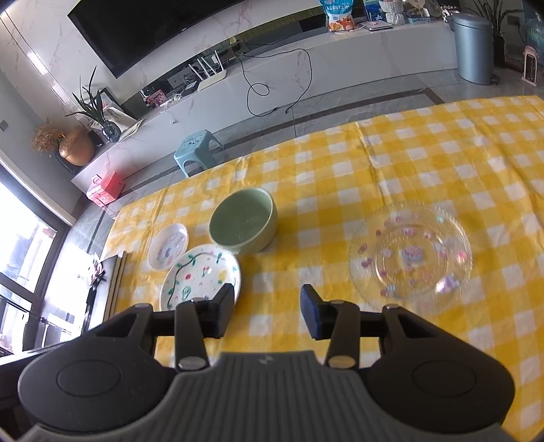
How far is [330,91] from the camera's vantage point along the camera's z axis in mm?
1278

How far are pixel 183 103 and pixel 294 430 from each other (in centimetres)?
162.3

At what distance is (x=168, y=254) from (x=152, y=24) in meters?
1.477

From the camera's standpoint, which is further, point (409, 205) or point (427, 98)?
point (427, 98)

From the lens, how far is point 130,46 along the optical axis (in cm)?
111.2

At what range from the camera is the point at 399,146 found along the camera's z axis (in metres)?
0.354

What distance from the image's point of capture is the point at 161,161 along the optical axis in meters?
1.651

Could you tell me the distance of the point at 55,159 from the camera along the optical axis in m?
1.715

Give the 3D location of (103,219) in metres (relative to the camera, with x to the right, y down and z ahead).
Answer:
(-1.256, -0.072, 1.655)

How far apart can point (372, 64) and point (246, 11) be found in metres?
0.791

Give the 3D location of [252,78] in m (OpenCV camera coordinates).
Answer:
(-0.083, -0.832, 1.235)

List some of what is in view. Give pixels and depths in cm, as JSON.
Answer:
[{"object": "green bowl", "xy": [243, 221], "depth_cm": 37.0}]

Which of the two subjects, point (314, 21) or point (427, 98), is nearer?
point (427, 98)

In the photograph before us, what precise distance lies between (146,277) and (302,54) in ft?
4.226

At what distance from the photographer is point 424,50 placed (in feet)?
3.176

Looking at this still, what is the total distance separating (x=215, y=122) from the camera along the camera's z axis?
1.464 meters

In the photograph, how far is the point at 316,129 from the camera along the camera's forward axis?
113.3 cm

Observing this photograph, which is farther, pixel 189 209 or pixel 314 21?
pixel 314 21
